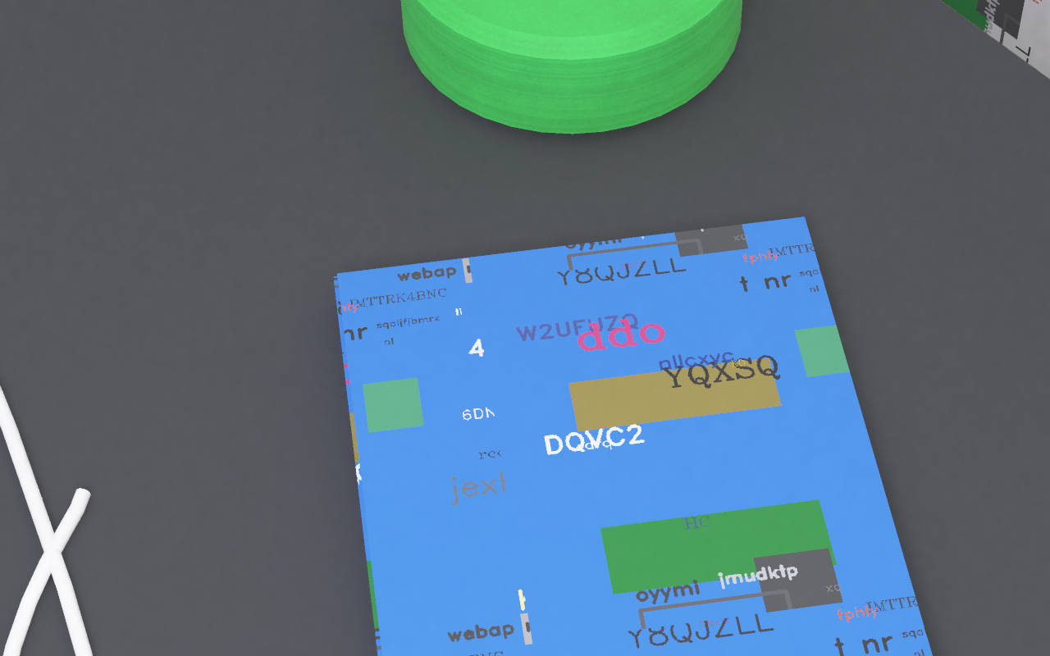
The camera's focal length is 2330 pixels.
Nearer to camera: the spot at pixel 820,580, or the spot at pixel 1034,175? The spot at pixel 820,580.
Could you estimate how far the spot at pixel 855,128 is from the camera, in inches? About 24.3 inches.
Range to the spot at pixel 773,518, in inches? About 20.7 inches.
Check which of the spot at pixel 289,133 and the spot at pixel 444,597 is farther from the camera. The spot at pixel 289,133.
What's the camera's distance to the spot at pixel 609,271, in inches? About 22.6 inches.
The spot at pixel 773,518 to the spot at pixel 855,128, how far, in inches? About 5.3 inches.
